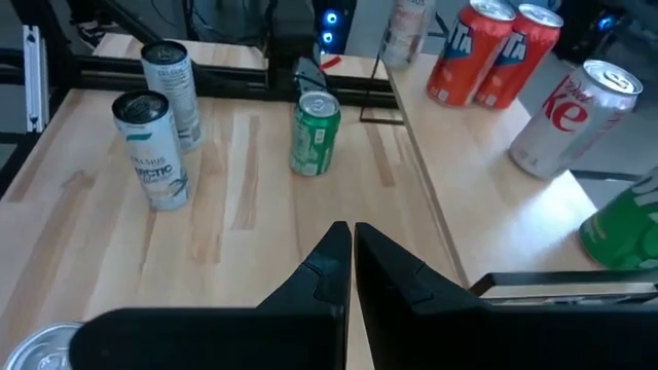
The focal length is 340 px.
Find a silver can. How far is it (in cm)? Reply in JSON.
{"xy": [166, 60], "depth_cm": 40.5}
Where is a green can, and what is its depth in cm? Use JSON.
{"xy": [316, 124], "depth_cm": 44.1}
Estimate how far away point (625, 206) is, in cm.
28.9
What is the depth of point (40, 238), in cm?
39.6
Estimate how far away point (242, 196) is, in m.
0.48
